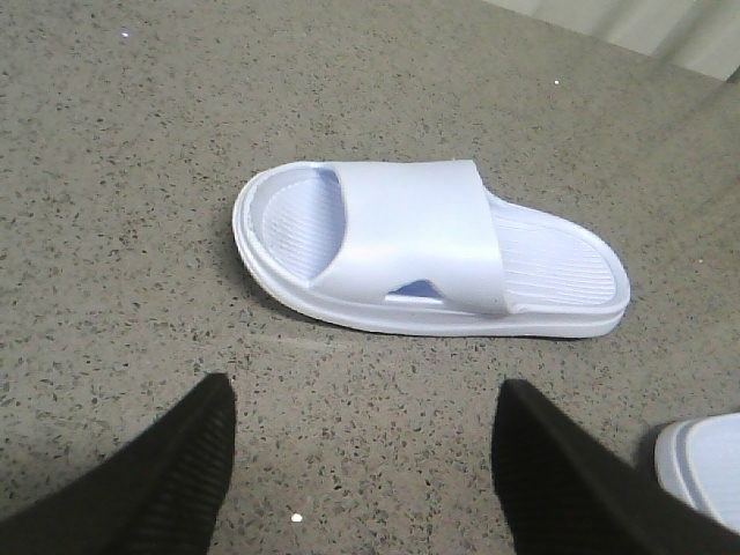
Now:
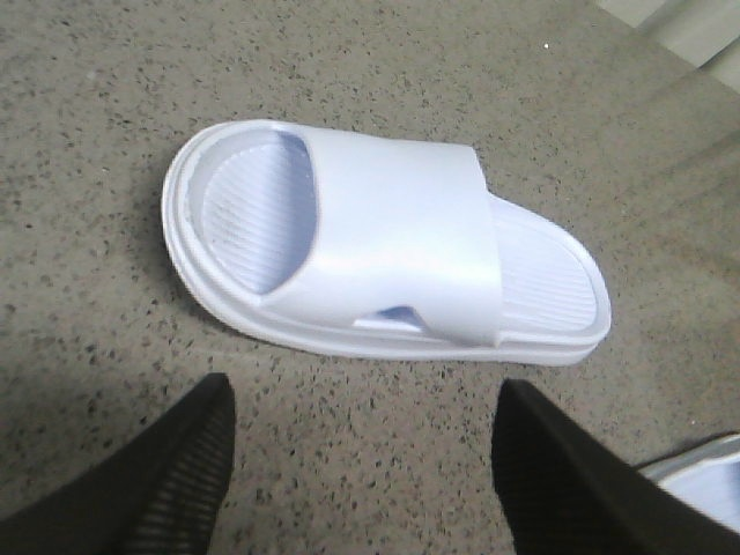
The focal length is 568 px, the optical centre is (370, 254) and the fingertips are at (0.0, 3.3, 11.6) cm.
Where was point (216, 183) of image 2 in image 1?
[271, 208]
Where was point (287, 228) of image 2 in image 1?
[326, 237]
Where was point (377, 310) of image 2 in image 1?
[401, 285]
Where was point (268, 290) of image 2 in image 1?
[314, 276]
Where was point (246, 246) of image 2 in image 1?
[297, 250]
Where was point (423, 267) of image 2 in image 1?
[434, 249]
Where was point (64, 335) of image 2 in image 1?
[173, 321]
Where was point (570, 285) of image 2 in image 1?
[588, 269]
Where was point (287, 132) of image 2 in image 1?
[322, 168]
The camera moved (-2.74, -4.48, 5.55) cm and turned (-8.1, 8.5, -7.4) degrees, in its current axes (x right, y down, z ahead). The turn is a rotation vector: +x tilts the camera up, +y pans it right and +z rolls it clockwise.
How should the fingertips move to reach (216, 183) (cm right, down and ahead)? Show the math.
In image 1: (271, 208)
Lens distortion: small
With the camera's turn undone = (271, 208) rotated by (8.1, -8.5, 7.4) degrees = (190, 103)
Parallax in y = 103 − 183 = -80 px
Pixels from centre = 103 − 254 = -151 px
Depth = (focal length × move down − pixels from centre × move ahead) / parallax = (568 × (-4.48) − (-151) × 5.55) / (-80) = (-2544.64 − (-838.05)) / (-80) = -1706.59 / (-80) = 21.3 cm
Right of the camera = (x − centre x) × depth / focal length = (216 − 370) × 21.3 / 568 = -5.8 cm
Down from the camera = (y − centre y) × depth / focal length = (183 − 254) × 21.3 / 568 = -2.7 cm
Offset = (right, down, depth) − fingertips = (-5.8, -2.7, 21.3) − (0.0, 3.3, 11.6) = (-5.8, -6.0, 9.7) cm
Between the fingers? no
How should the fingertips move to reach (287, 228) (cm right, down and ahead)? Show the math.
In image 1: (326, 237)
Lens distortion: small
With the camera's turn undone = (326, 237) rotated by (8.1, -8.5, 7.4) degrees = (246, 143)
Parallax in y = 143 − 228 = -85 px
Pixels from centre = 143 − 254 = -111 px
Depth = (focal length × move down − pixels from centre × move ahead) / parallax = (568 × (-4.48) − (-111) × 5.55) / (-85) = (-2544.64 − (-616.05)) / (-85) = -1928.59 / (-85) = 22.7 cm
Right of the camera = (x − centre x) × depth / focal length = (287 − 370) × 22.7 / 568 = -3.3 cm
Down from the camera = (y − centre y) × depth / focal length = (228 − 254) × 22.7 / 568 = -1.0 cm
Offset = (right, down, depth) − fingertips = (-3.3, -1.0, 22.7) − (0.0, 3.3, 11.6) = (-3.3, -4.3, 11.1) cm
Between the fingers? no
